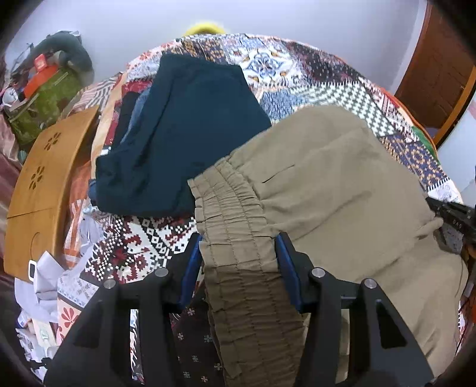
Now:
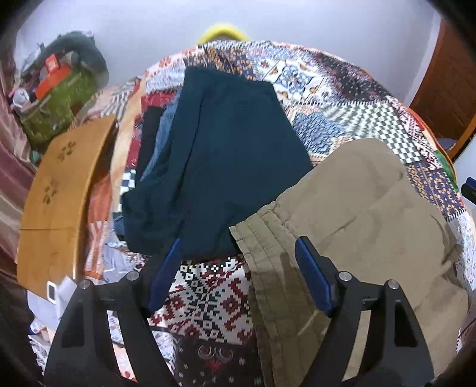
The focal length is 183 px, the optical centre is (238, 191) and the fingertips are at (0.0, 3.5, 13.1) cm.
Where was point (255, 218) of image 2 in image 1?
[211, 169]
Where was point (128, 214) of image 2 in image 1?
[99, 176]
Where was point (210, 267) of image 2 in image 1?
[174, 228]
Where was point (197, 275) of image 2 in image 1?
[162, 237]
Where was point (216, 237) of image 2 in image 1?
[177, 195]
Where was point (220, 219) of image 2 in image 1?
[182, 177]
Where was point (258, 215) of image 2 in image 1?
[214, 166]
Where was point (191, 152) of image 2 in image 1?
[158, 122]
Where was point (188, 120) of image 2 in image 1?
[159, 95]
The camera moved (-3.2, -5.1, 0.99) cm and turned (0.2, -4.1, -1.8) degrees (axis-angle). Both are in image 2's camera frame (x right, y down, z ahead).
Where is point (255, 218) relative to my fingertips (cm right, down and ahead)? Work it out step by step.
Same point in image 1: (211, 169)
Lens distortion: small
With the camera's turn undone = (211, 169) rotated by (-0.2, 4.1, 1.8) degrees = (225, 169)
Parallax in y = 169 − 218 = -49 px
Pixels from centre = 169 − 191 = -22 px
Depth = (focal length × move down − pixels from centre × move ahead) / parallax = (183 × (-5.1) − (-22) × 0.99) / (-49) = (-933.3 − (-21.78)) / (-49) = -911.52 / (-49) = 18.6 cm
Right of the camera = (x − centre x) × depth / focal length = (255 − 238) × 18.6 / 183 = 1.7 cm
Down from the camera = (y − centre y) × depth / focal length = (218 − 191) × 18.6 / 183 = 2.7 cm
From the fingertips = (right, down, depth) − fingertips = (1.7, 2.7, 18.6) − (0.0, 3.5, 13.1) = (1.7, -0.8, 5.5) cm
Is that point where the fingertips would close? no
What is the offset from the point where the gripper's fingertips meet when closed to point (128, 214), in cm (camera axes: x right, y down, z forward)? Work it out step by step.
Same point in image 1: (99, 176)
Lens distortion: too large to triangulate
Estimated depth ≈ 18.4 cm
Right of the camera ≈ -12.9 cm
Down from the camera ≈ 2.7 cm
From the fingertips = (right, down, depth) − fingertips = (-12.9, 2.7, 18.4) − (0.0, 3.5, 13.1) = (-12.9, -0.8, 5.3) cm
Is that point where the fingertips would close? no
